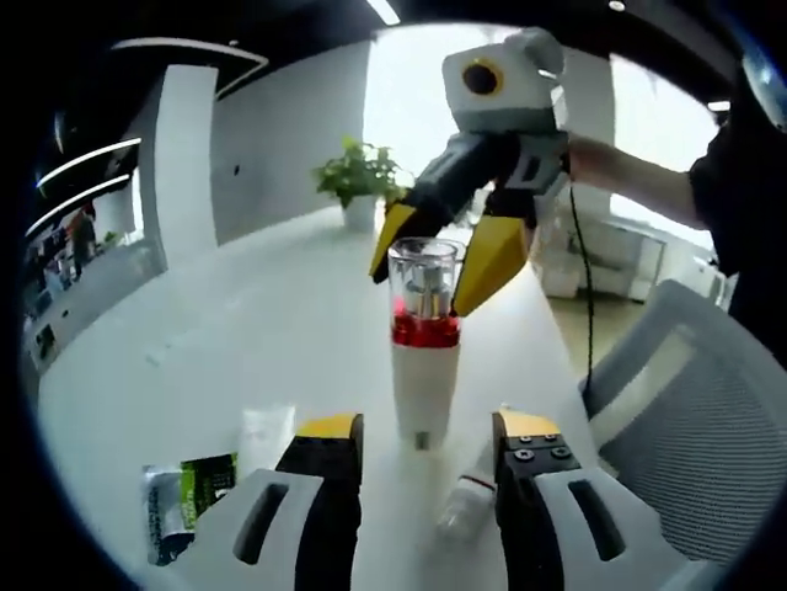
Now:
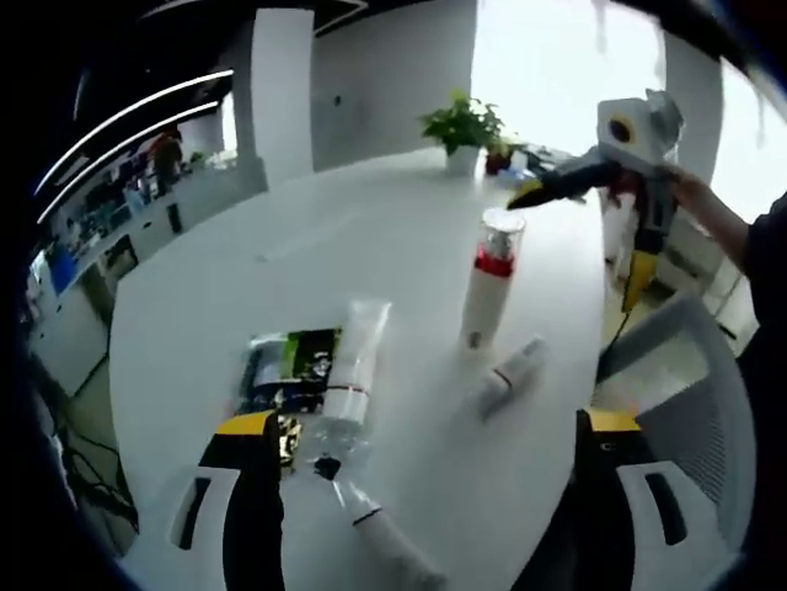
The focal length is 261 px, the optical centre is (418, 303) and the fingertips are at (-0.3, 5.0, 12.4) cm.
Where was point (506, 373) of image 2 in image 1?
[482, 476]
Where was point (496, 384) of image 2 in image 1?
[475, 496]
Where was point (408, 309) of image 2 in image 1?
[320, 409]
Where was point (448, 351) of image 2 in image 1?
[388, 459]
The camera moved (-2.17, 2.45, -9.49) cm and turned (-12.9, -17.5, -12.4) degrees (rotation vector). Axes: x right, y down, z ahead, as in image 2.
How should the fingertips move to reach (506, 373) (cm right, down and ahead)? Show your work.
Same point in image 1: (482, 476)
Lens distortion: too large to triangulate
Estimated depth ≈ 24.7 cm
Right of the camera ≈ 8.9 cm
Down from the camera ≈ 7.1 cm
Offset = (right, down, depth) - fingertips = (8.9, 7.1, 24.7) - (-0.3, 5.0, 12.4) = (9.2, 2.1, 12.3) cm
Is that point where the fingertips would close? no
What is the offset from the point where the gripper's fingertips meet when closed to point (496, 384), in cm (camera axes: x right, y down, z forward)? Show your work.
Same point in image 1: (475, 496)
Lens distortion: too large to triangulate
Estimated depth ≈ 24.1 cm
Right of the camera ≈ 7.7 cm
Down from the camera ≈ 8.0 cm
Offset = (right, down, depth) - fingertips = (7.7, 8.0, 24.1) - (-0.3, 5.0, 12.4) = (8.0, 3.0, 11.7) cm
Is that point where the fingertips would close? no
